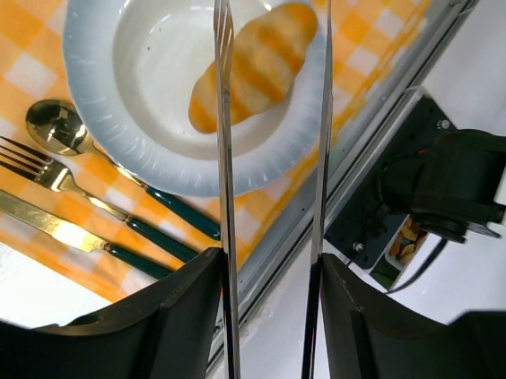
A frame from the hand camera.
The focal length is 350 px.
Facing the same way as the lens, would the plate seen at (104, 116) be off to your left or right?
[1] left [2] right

1

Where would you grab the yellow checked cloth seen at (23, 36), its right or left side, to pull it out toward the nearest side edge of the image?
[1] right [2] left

2

